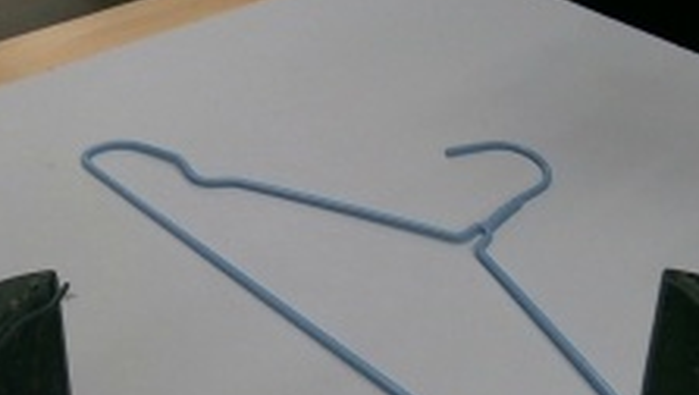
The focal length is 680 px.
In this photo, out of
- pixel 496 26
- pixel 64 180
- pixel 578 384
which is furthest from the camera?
pixel 496 26

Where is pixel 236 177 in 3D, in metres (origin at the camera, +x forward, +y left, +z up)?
(0.379, 0.064, 0.011)

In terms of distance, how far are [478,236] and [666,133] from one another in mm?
174

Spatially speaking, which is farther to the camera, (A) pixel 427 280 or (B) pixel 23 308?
(A) pixel 427 280

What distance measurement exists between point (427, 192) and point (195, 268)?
137 millimetres

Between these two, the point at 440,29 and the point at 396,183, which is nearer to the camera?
the point at 396,183

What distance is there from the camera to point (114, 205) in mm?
350

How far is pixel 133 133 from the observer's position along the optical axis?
400mm

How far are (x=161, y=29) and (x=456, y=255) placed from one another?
1.041 ft

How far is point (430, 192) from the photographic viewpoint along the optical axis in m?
0.385

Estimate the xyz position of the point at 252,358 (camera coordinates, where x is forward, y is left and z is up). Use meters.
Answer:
(0.284, 0.042, -0.069)

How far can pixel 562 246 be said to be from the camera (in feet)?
1.189

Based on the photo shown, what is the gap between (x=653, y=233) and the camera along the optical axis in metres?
0.377

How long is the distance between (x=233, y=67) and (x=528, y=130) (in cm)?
19.8

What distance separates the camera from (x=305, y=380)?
0.279 meters

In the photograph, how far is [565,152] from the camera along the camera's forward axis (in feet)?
1.412

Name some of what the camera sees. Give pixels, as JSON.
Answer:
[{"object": "hanger", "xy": [474, 230]}]

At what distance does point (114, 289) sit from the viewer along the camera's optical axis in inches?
12.01
